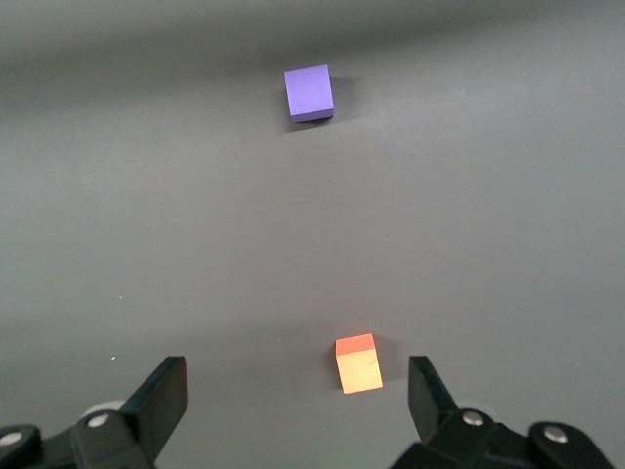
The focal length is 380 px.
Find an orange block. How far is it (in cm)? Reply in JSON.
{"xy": [356, 357], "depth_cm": 57.2}
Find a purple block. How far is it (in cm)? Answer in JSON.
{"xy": [309, 90], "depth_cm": 53.2}
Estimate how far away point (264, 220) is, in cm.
61.1
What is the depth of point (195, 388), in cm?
65.5
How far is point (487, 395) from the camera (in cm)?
62.6
